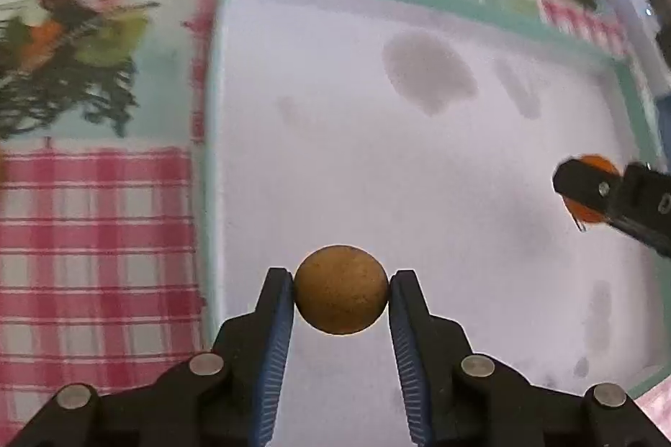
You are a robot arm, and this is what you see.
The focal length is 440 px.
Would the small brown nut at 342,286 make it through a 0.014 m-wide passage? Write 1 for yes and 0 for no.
0
